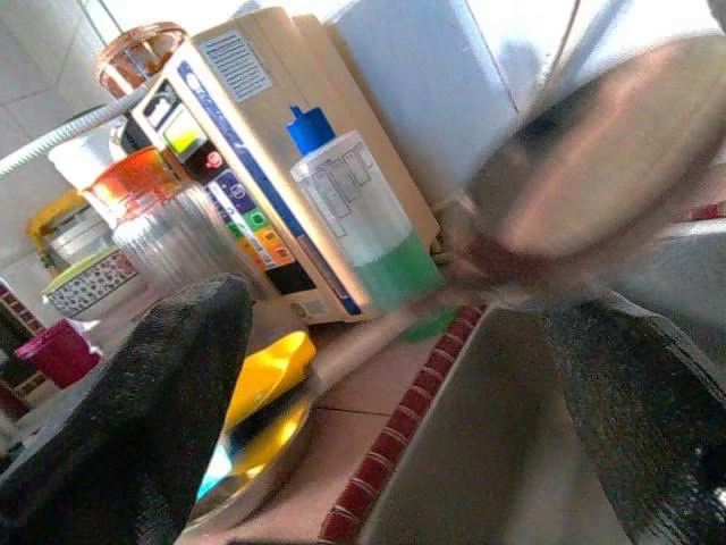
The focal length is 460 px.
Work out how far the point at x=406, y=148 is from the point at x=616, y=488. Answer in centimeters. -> Around 46.3 centimeters.
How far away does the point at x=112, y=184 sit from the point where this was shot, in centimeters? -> It's 39.2 centimeters away.
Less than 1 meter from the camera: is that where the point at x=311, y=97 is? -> yes
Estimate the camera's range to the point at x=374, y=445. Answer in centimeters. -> Estimated at 30.2 centimeters.
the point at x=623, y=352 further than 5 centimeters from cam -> yes
